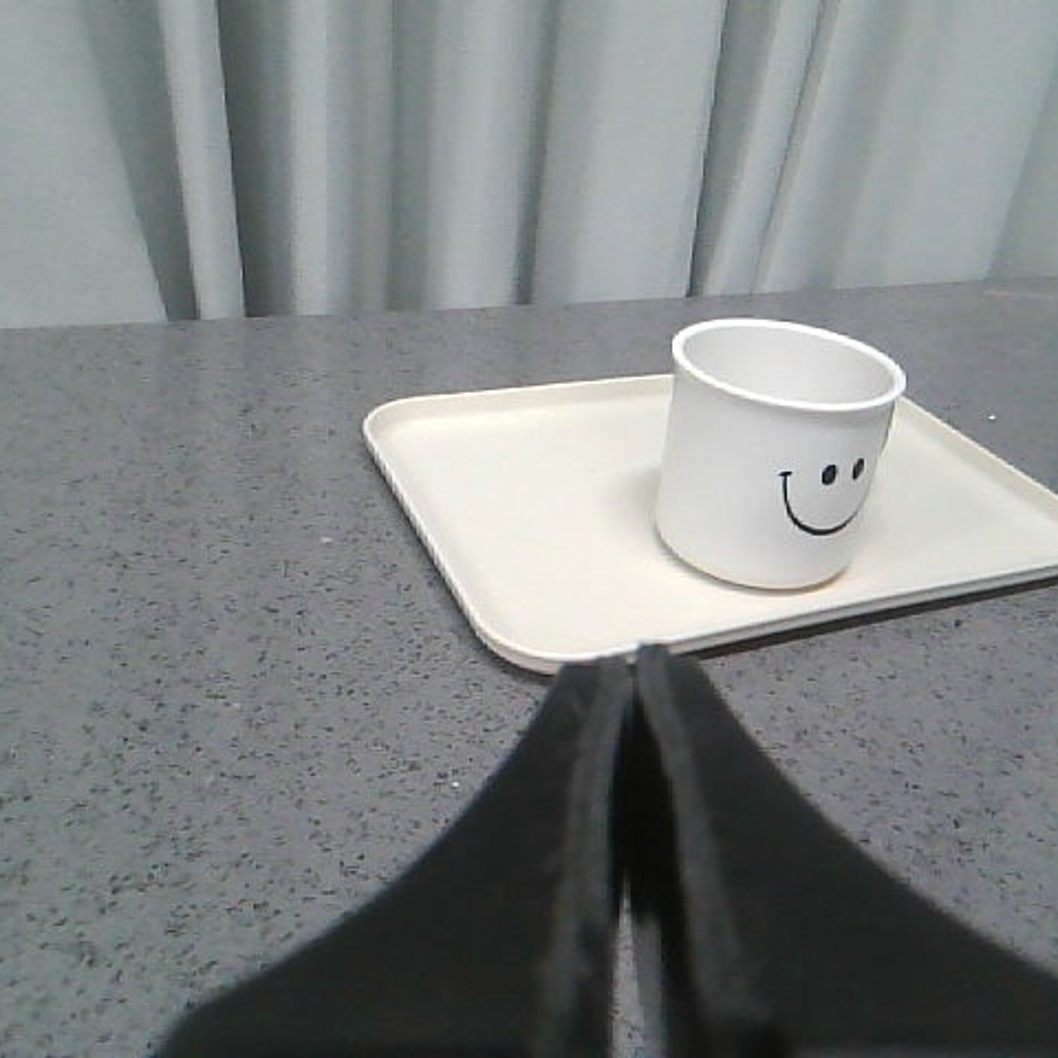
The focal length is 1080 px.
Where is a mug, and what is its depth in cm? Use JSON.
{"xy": [779, 452], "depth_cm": 40.2}
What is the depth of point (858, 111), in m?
0.782
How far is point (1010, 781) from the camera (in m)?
0.361
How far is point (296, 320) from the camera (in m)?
0.647
